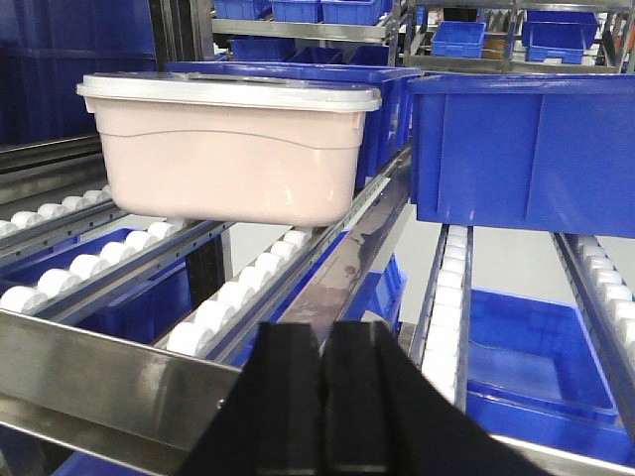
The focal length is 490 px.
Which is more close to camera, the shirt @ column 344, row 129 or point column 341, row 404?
no shirt visible
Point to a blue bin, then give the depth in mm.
column 525, row 150, 551 mm
